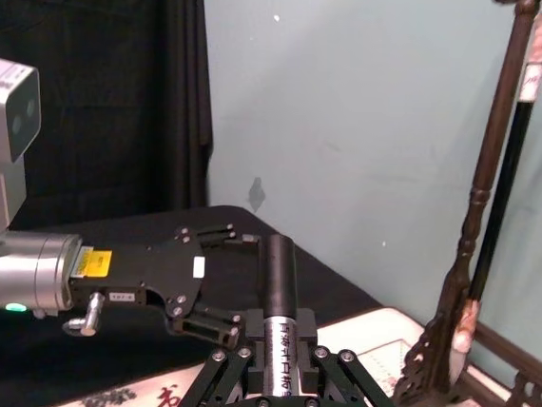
<question>The marker seen at <279, 288> is how far from the camera? (Unit: inches) Reply in plain English.</question>
<answer>6.5 inches.</answer>
<question>Tell me if the point at <211, 49> is nearer to the camera than 20 inches. Write 1 for yes and 0 for no.</question>
<answer>0</answer>
<question>I want to know how far the point at <158, 59> is from the camera. (Unit: inches) Reply in plain English.</question>
<answer>The camera is 34.4 inches from the point at <158, 59>.</answer>
<question>How far are the point at <384, 283> and the marker seen at <279, 288> from each other? (Unit: inches) Reply in plain English.</question>
<answer>Best guess: 14.9 inches.</answer>
<question>Can you tell if the point at <224, 47> is closer to the camera than the point at <486, 105>? Write 1 for yes and 0 for no.</question>
<answer>0</answer>
